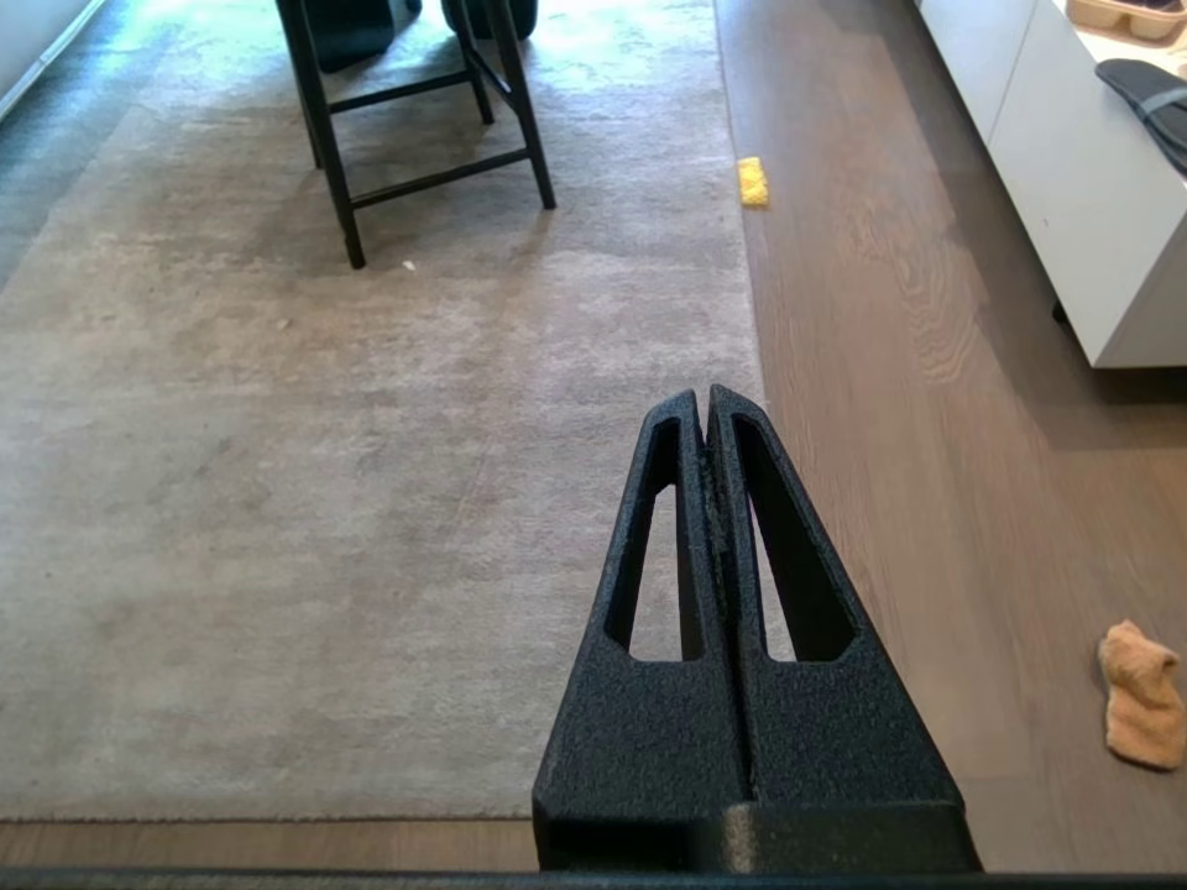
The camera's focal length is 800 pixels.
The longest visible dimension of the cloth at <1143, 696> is 16.9 cm.
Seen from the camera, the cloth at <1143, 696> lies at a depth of 94.4 cm.
